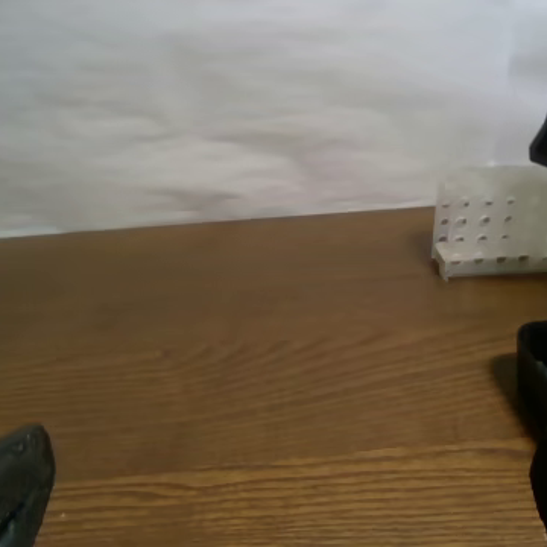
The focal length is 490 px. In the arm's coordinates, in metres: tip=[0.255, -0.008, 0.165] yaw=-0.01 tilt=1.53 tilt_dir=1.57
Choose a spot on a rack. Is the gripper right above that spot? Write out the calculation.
Rack: at (535, 228)
Spot straight below the gripper: below the image
Gap right in the image: about 0.211 m
Gap up in the image: about 0.361 m
Image right, in the arm's axes = (cos(yaw), sin(yaw)) = (cos(-0.01), sin(-0.01)) = (1.000, -0.010)
Image up, in the arm's axes = (-sin(yaw), cos(yaw)) = (0.010, 1.000)
Move = gap right * image right + gap up * image up = 0.211 * (1.000, -0.010) + 0.361 * (0.010, 1.000) = (0.215, 0.359) m
Target = tip + move = (0.255, -0.008) + (0.215, 0.359) = (0.470, 0.351) m
Distance to move = sqrt(0.215^2 + 0.359^2) = 0.418 m
Lined up (within 0.02 m)? 0.418 >= 0.02, so no
